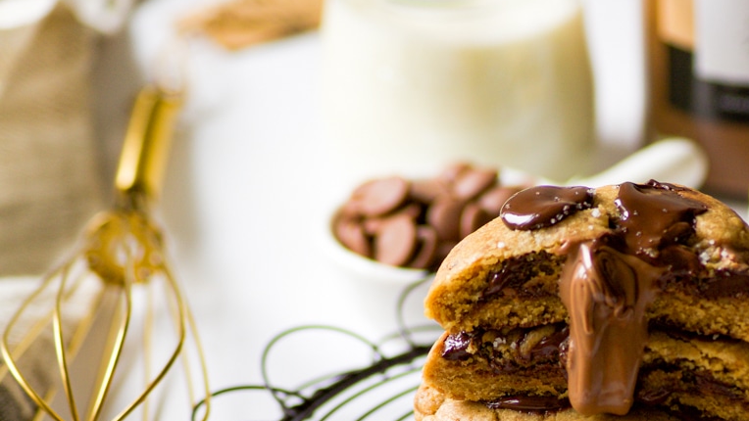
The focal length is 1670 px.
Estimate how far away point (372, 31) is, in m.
0.466
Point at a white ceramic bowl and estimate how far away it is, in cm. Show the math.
Position in the image: (407, 290)
Edge pixels: (333, 301), (700, 149)
Apparent size = √((700 − 333)² + (301 − 149)²) = 397 px
Physical size ≈ 10.5 cm
Depth = focal length × physical size / apparent size = 1670 × 10.5 / 397 = 44.2 cm
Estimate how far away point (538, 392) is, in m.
0.347
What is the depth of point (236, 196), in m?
0.531
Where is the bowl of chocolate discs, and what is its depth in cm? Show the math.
Position in the image: (406, 238)
Edge pixels: (342, 299), (490, 167)
Apparent size = √((490 − 342)² + (299 − 167)²) = 198 px
Physical size ≈ 5.2 cm
Depth = focal length × physical size / apparent size = 1670 × 5.2 / 198 = 43.9 cm
